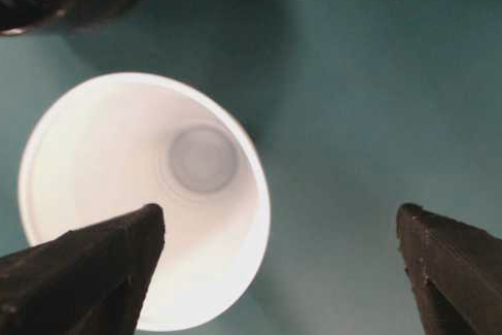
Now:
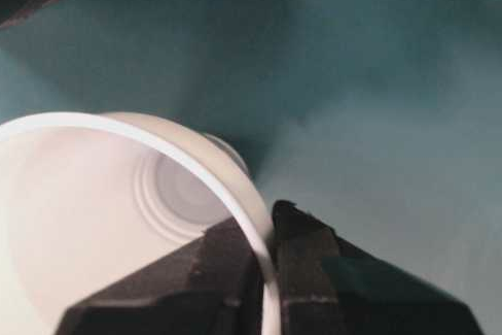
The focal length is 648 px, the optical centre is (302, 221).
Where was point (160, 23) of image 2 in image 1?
[190, 34]
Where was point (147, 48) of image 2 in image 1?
[179, 52]
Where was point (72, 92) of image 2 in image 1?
hidden
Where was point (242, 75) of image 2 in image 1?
[246, 73]
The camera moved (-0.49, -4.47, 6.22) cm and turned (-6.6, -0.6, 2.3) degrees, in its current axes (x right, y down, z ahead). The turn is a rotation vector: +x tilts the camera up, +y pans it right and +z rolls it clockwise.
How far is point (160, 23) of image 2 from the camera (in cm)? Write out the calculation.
In image 1: (190, 34)
Lens distortion: small
Without the rotation = (190, 34) rotated by (6.6, 0.6, -2.3) degrees = (183, -45)
Shift in y = -45 − 23 = -68 px
Pixels from centre = -45 − 221 = -266 px
Depth = (focal length × move down − pixels from centre × move ahead) ÷ shift = (648 × (-4.47) − (-266) × 6.22) ÷ (-68) = (-2896.56 − (-1654.52)) ÷ (-68) = -1242.04 ÷ (-68) = 18.3 cm
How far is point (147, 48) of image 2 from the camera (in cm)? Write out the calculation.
In image 1: (179, 52)
Lens distortion: small
Without the rotation = (179, 52) rotated by (6.6, 0.6, -2.3) degrees = (173, -25)
Shift in y = -25 − 48 = -73 px
Pixels from centre = -25 − 221 = -246 px
Depth = (focal length × move down − pixels from centre × move ahead) ÷ shift = (648 × (-4.47) − (-246) × 6.22) ÷ (-73) = (-2896.56 − (-1530.12)) ÷ (-73) = -1366.44 ÷ (-73) = 18.7 cm
